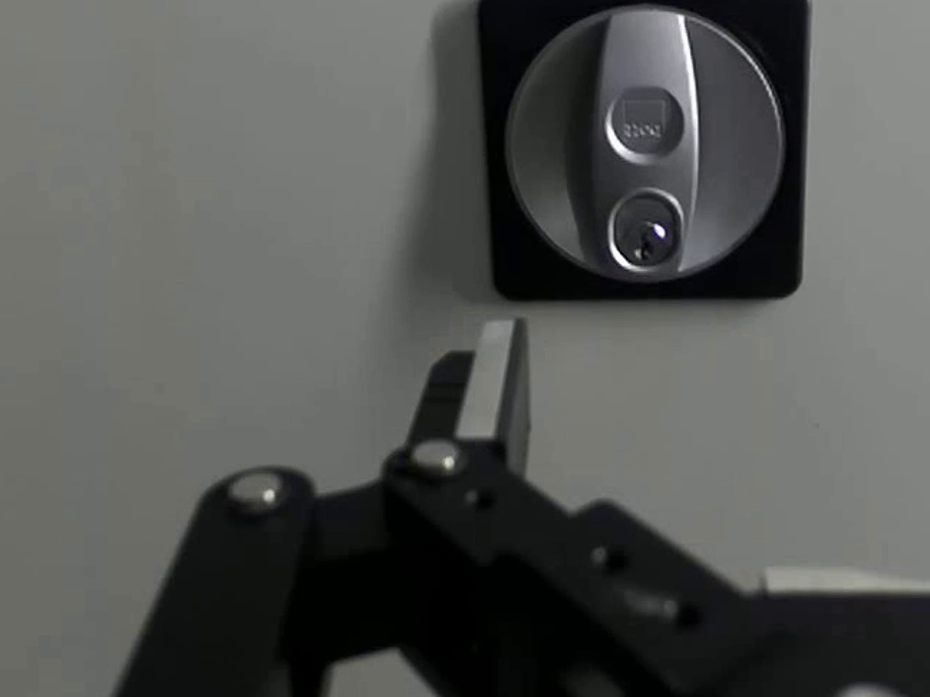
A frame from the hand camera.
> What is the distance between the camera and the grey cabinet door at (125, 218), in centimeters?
30.0 cm.
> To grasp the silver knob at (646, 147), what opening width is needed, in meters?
0.078 m wide.
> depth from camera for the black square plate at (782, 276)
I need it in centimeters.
Roughly 29.1 cm.
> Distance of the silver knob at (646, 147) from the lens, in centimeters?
The camera is 27.3 cm from the silver knob at (646, 147).
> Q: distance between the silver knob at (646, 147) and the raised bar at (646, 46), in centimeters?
Best guess: 2.8 cm.
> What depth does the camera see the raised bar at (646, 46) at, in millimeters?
I'd estimate 271 mm.
